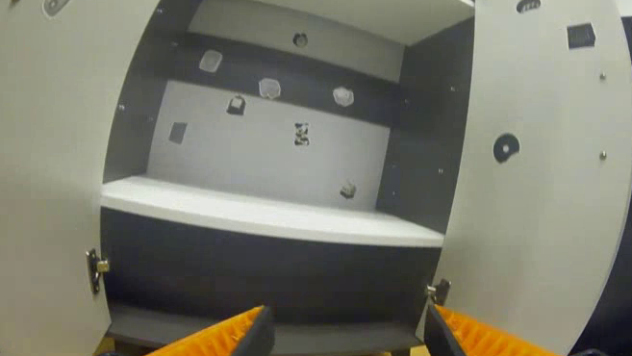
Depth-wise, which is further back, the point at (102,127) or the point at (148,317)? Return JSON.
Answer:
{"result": "point at (148,317)"}
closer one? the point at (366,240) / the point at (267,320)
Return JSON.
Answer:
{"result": "point at (267,320)"}
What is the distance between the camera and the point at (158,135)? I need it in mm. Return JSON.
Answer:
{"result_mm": 536}
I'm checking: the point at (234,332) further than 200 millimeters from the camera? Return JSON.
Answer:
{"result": false}
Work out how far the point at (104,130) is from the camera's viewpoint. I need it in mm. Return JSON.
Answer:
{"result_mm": 258}
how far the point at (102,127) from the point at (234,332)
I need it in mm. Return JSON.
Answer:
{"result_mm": 258}
